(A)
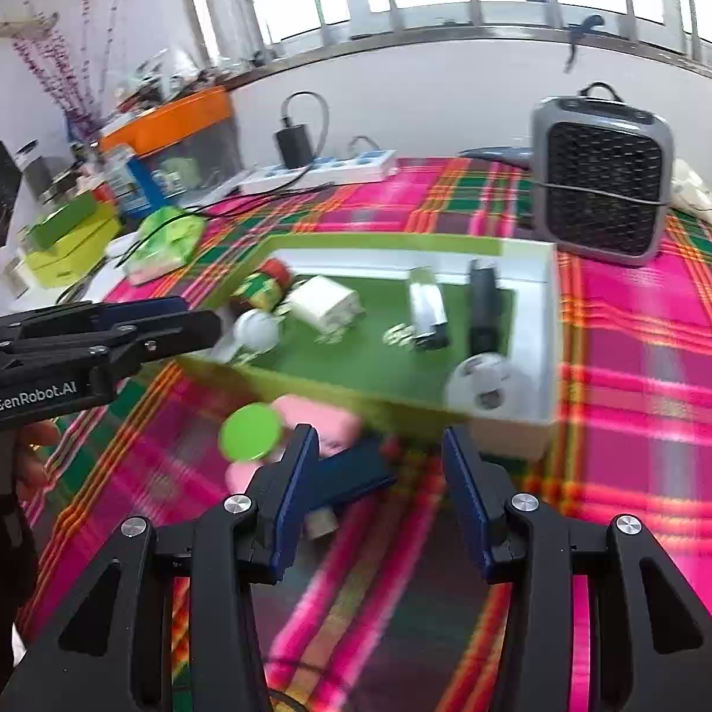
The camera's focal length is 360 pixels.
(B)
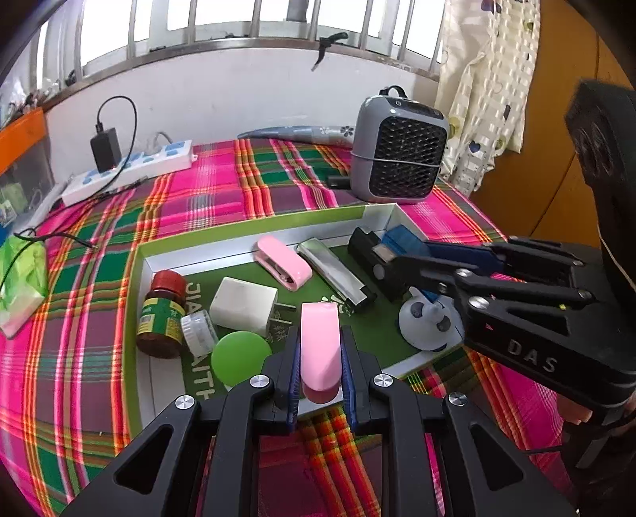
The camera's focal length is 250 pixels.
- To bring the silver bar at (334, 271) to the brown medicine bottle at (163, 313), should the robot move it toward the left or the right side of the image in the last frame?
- left
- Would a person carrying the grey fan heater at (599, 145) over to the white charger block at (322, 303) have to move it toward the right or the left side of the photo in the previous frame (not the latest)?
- left
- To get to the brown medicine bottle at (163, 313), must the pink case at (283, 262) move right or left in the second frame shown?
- left
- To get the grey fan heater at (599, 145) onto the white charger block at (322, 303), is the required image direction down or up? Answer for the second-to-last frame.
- down
